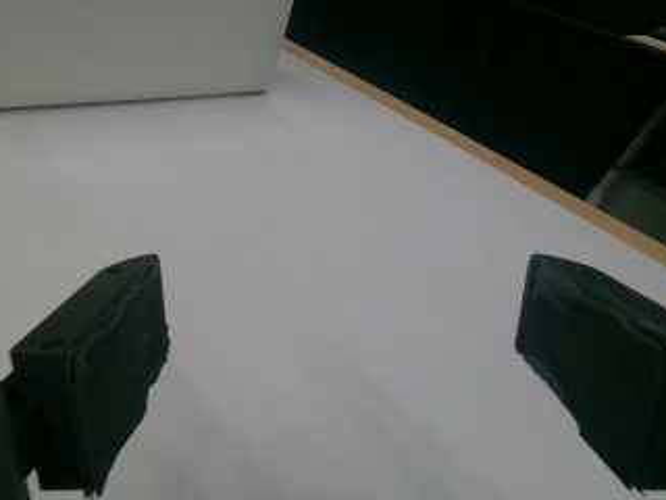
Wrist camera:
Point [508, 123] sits one thousand seven hundred eleven millimetres from the camera.
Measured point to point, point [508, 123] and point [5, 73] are one thousand seven hundred thirteen millimetres apart.
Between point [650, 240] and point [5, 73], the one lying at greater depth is point [650, 240].
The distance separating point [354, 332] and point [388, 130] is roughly two hundred seventy millimetres.
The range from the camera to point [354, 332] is two hundred twenty millimetres.
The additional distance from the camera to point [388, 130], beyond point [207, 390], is two hundred sixty-five millimetres.
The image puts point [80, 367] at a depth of sixty millimetres.
